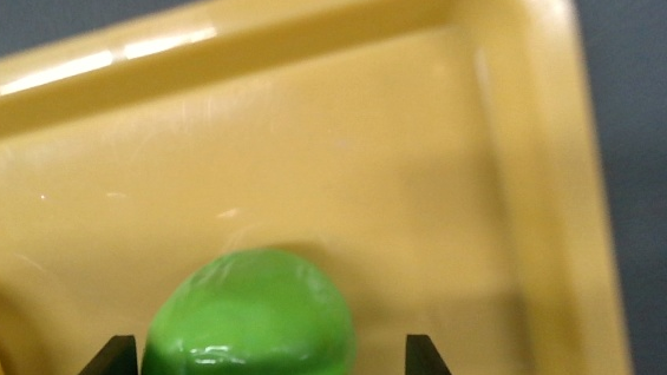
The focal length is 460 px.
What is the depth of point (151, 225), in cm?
19.6
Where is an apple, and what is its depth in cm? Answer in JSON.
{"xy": [248, 360], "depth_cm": 13.1}
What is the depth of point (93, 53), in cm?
16.7
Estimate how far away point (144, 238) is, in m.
0.20
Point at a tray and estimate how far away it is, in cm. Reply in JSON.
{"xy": [266, 35], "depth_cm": 16.7}
